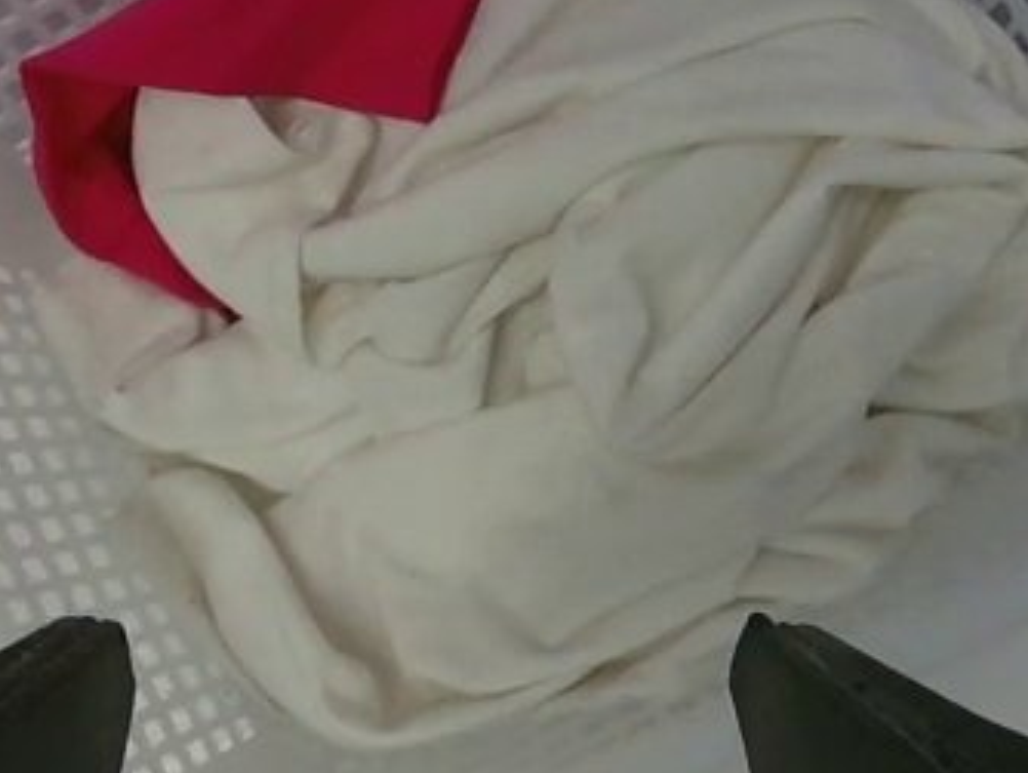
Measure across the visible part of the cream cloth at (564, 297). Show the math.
True size ≈ 26.9 cm
Opposite edges: (180, 561), (978, 14)
Size in the image = sqrt((978 - 180)^2 + (561 - 14)^2) = 967 px
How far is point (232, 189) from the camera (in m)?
0.329
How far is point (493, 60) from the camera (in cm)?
31.5
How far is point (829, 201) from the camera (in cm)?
28.0
